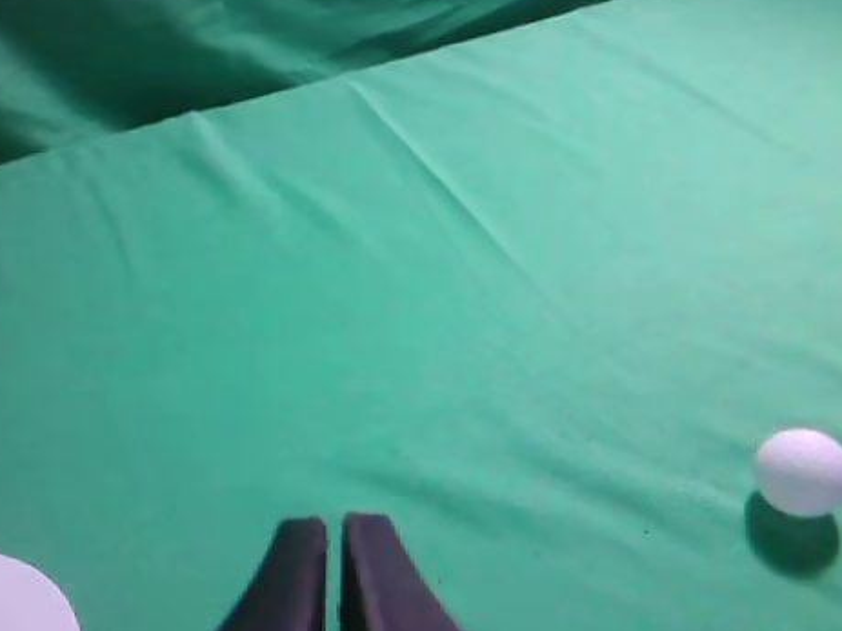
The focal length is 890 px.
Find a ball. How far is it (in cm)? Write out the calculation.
Location: (804, 470)
Opposite edges: (803, 430), (803, 517)
Size in the image = 517 - 430 = 87 px
Physical size ~ 3.9 cm
Depth = focal length * physical size / size in the image = 890 * 3.9 / 87 = 39.9 cm
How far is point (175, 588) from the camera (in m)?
0.414
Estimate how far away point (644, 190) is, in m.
0.606
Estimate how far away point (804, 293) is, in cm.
52.2
